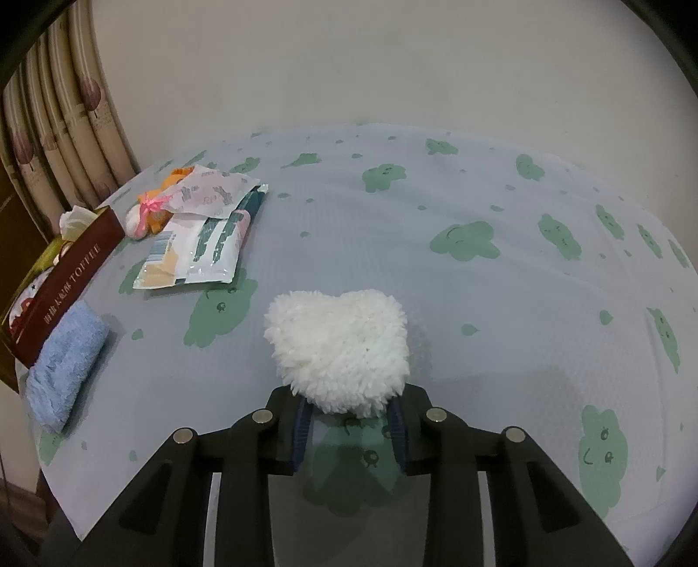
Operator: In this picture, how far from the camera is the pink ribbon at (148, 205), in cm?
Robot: Roughly 18.4 cm from the viewpoint.
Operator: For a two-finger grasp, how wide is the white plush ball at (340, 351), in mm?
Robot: My estimate is 50 mm.
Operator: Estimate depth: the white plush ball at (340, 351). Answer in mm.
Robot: Approximately 93 mm.
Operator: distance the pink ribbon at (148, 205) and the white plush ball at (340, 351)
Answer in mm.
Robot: My estimate is 224 mm.
